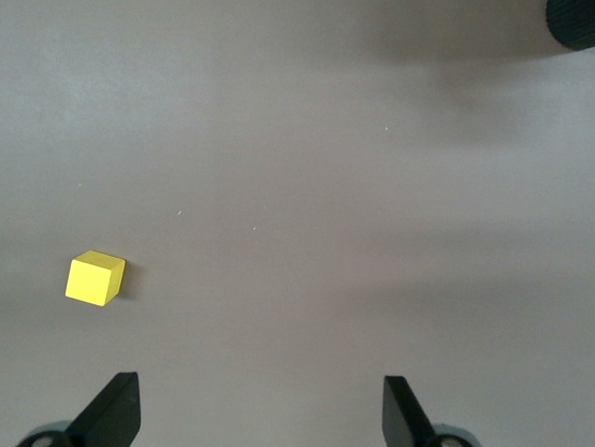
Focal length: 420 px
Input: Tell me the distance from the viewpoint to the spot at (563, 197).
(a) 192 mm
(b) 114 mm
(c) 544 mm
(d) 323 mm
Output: c
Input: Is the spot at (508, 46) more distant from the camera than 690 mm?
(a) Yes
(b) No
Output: b
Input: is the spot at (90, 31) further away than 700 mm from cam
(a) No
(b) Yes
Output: a
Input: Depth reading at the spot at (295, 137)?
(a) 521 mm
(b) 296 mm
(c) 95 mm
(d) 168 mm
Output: a
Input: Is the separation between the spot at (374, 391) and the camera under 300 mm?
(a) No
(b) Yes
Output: a
